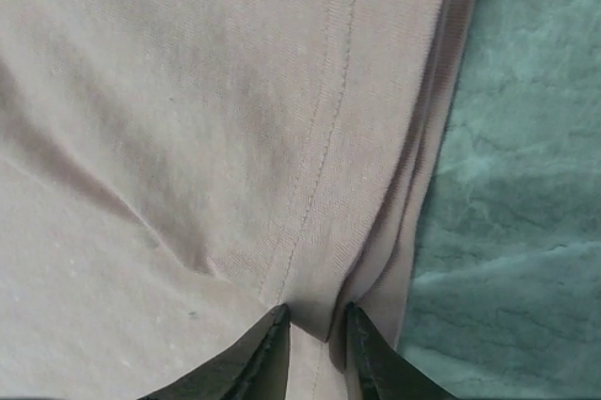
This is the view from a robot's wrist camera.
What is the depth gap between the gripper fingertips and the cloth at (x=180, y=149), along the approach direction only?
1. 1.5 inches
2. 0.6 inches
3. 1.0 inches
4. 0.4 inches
1.
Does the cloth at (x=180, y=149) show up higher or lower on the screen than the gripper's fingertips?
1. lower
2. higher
2.
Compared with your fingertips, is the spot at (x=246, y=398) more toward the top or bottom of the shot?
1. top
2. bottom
2.
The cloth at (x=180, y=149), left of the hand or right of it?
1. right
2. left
2.
